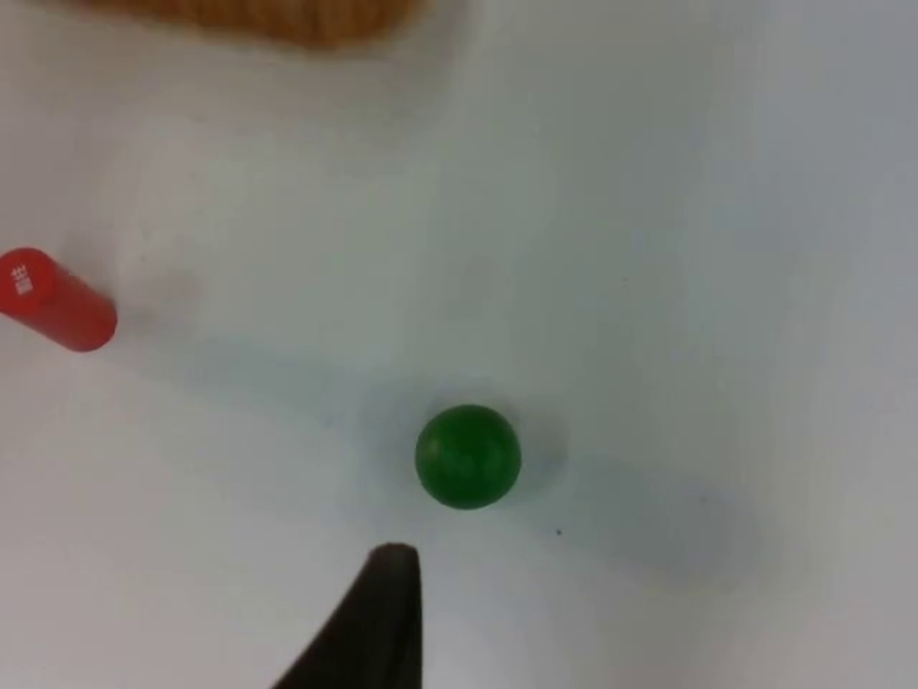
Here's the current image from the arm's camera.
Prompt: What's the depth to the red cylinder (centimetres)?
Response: 35.8

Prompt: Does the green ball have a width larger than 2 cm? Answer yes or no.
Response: Yes.

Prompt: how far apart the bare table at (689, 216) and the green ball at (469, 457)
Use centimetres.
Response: 16.3

